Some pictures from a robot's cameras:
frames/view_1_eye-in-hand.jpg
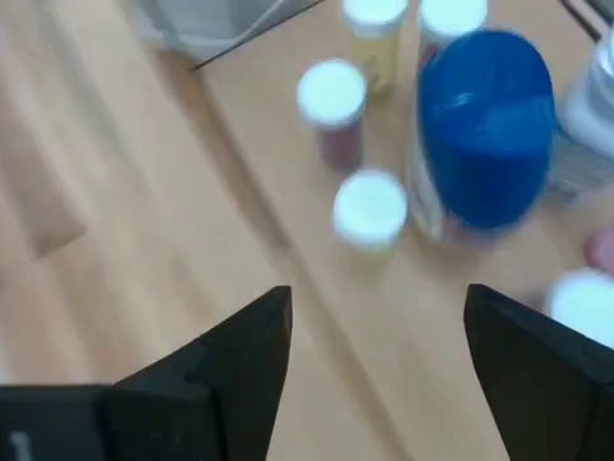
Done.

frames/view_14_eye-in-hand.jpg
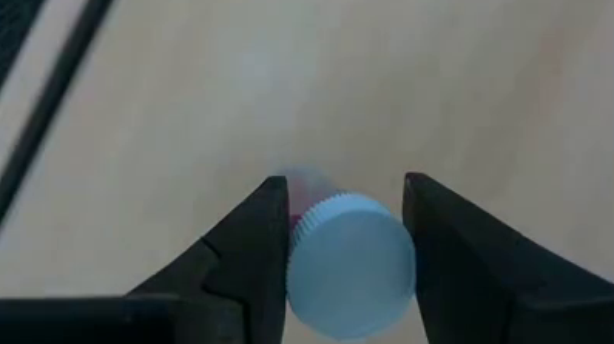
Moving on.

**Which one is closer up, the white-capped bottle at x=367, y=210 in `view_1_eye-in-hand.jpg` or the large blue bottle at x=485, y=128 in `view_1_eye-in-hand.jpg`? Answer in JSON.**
{"estimate": "large blue bottle"}

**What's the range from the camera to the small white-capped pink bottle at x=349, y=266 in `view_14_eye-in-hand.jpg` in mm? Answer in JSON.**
{"estimate_mm": 93}

